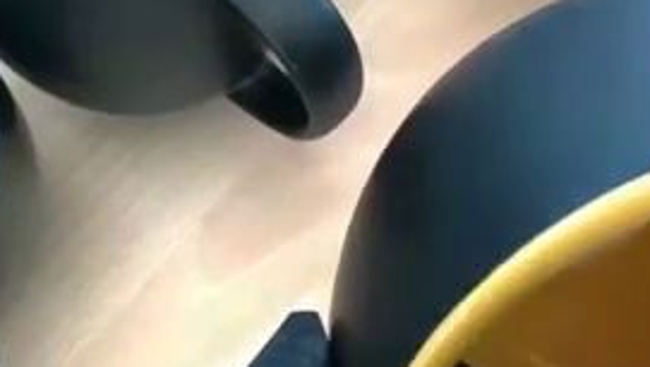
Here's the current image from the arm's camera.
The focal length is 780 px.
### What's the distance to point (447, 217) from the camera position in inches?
3.2 inches

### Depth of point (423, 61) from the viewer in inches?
10.7 inches

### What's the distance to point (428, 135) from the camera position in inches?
3.7 inches

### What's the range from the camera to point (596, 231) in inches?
2.7 inches

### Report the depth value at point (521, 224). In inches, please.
2.9 inches

